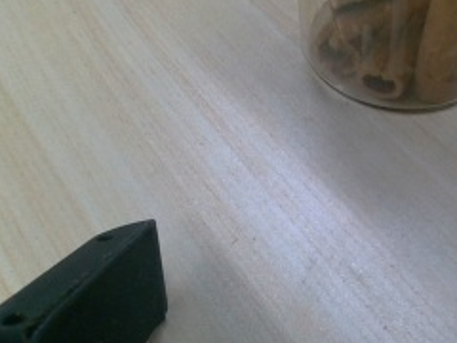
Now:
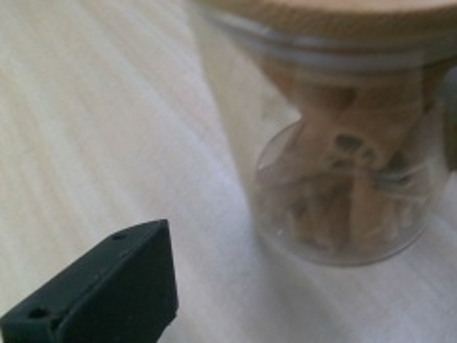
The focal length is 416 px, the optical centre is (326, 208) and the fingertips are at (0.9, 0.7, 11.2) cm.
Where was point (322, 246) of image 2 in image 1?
[389, 85]
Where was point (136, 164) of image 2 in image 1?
[187, 24]
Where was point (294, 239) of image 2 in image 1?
[359, 79]
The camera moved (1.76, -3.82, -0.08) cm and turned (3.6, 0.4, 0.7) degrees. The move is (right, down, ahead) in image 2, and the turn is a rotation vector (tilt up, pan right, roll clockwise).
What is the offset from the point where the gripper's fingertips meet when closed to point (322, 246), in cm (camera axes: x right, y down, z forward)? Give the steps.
In image 1: (389, 85)
Lens distortion: small
Without the rotation = (389, 85) rotated by (-3.6, -0.4, -0.7) degrees = (384, 112)
Disparity in y = 112 − 246 = -134 px
Pixels from centre = 112 − 208 = -96 px
Depth = (focal length × move down − pixels from centre × move ahead) / disparity = (416 × (-3.82) − (-96) × (-0.08)) / (-134) = (-1589.12 − 7.68) / (-134) = -1596.8 / (-134) = 11.9 cm
Right of the camera = (x − centre x) × depth / focal length = (322 − 326) × 11.9 / 416 = -0.1 cm
Down from the camera = (y − centre y) × depth / focal length = (246 − 208) × 11.9 / 416 = 1.1 cm
Offset = (right, down, depth) − fingertips = (-0.1, 1.1, 11.9) − (0.9, 0.7, 11.2) = (-1.0, 0.4, 0.7) cm
Would the fingertips close on that exact spot? maybe
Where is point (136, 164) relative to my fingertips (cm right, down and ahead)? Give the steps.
In image 1: (187, 24)
Lens distortion: small
Without the rotation = (187, 24) rotated by (-3.6, -0.4, -0.7) degrees = (185, 56)
Disparity in y = 56 − 164 = -108 px
Pixels from centre = 56 − 208 = -152 px
Depth = (focal length × move down − pixels from centre × move ahead) / disparity = (416 × (-3.82) − (-152) × (-0.08)) / (-108) = (-1589.12 − 12.16) / (-108) = -1601.28 / (-108) = 14.8 cm
Right of the camera = (x − centre x) × depth / focal length = (136 − 326) × 14.8 / 416 = -6.8 cm
Down from the camera = (y − centre y) × depth / focal length = (164 − 208) × 14.8 / 416 = -1.6 cm
Offset = (right, down, depth) − fingertips = (-6.8, -1.6, 14.8) − (0.9, 0.7, 11.2) = (-7.7, -2.3, 3.6) cm
Would the fingertips close on that exact spot? no
